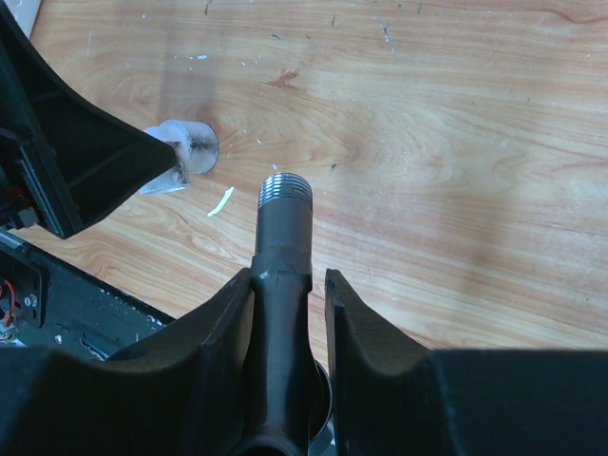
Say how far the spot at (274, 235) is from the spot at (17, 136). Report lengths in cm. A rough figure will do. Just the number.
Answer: 12
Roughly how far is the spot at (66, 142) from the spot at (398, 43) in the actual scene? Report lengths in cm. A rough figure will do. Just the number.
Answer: 18
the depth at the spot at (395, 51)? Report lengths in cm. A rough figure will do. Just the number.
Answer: 23
